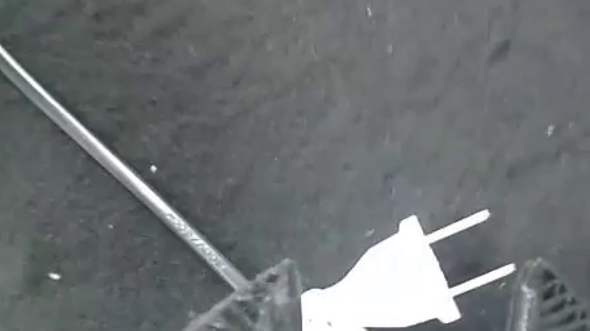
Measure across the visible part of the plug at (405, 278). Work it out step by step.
Physical size ≈ 2.6 cm
Edges: (400, 225), (411, 324)
Size in the image = √((411 - 400)² + (324 - 225)²) = 100 px
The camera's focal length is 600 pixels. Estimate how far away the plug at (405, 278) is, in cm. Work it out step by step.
Depth = focal length × physical size / size in the image = 600 × 2.6 / 100 = 15.6 cm
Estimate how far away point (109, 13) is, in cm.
15.7
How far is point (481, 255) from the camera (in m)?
0.156
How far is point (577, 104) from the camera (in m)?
0.154
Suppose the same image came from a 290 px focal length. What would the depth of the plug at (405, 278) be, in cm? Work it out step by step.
Depth = focal length × physical size / size in the image = 290 × 2.6 / 100 = 7.5 cm
